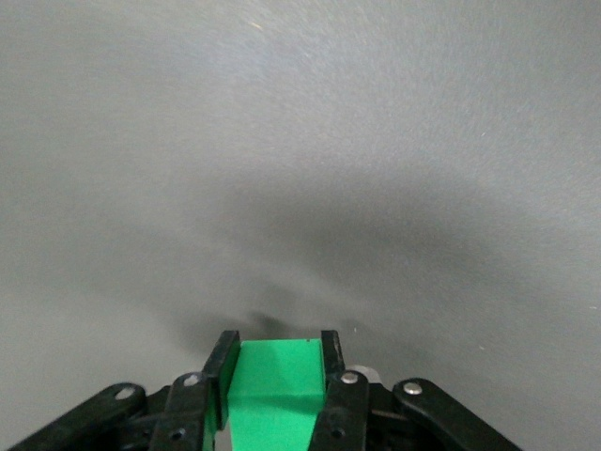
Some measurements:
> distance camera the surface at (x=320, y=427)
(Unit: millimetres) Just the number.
88
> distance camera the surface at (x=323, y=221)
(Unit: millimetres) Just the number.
166
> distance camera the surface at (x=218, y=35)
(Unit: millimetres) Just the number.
150
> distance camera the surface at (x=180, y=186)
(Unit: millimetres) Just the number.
169
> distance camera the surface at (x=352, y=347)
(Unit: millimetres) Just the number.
182
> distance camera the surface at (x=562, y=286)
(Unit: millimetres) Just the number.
162
